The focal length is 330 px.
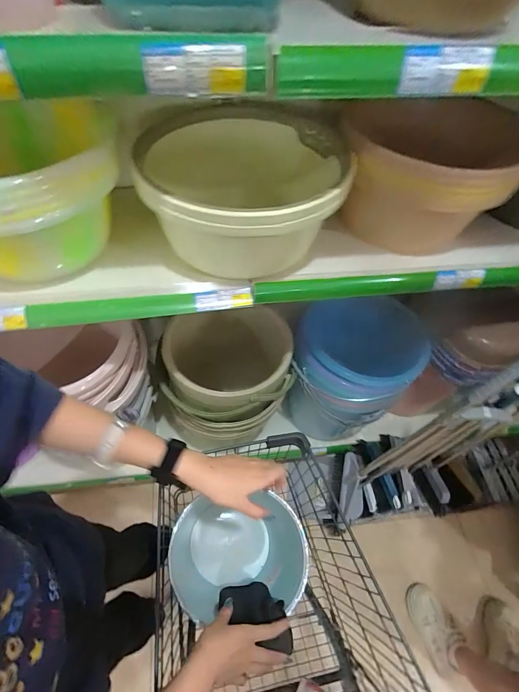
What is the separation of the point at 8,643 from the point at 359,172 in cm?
74.7

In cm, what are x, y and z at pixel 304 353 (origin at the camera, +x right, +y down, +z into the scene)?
(12.1, 3.7, 94.6)

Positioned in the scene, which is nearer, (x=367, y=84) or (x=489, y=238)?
(x=367, y=84)

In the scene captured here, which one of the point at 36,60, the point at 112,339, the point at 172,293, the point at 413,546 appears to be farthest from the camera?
the point at 413,546

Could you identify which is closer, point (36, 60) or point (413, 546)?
point (36, 60)

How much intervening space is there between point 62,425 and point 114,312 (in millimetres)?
253

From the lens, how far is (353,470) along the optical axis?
115.9 cm

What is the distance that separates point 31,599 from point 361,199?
746 mm

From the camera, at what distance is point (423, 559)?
1.26m

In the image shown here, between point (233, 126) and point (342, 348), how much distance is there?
31.63 inches

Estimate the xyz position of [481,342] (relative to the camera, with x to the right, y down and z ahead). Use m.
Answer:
(0.598, 0.009, 0.957)

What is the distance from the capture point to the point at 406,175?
61.2 centimetres

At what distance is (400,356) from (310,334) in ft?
1.14

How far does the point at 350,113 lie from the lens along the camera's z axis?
0.72 m

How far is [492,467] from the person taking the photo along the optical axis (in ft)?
4.15

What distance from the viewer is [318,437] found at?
129.1 cm

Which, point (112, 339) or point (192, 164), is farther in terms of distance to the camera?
point (112, 339)

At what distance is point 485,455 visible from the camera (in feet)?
4.28

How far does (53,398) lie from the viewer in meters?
0.34

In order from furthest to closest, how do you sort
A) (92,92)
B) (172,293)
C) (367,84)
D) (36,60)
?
1. (172,293)
2. (367,84)
3. (92,92)
4. (36,60)

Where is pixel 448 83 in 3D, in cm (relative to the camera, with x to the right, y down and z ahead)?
(20.1, -27.7, 42.8)

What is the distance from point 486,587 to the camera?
112.3cm

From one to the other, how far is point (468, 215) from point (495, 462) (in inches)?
41.63
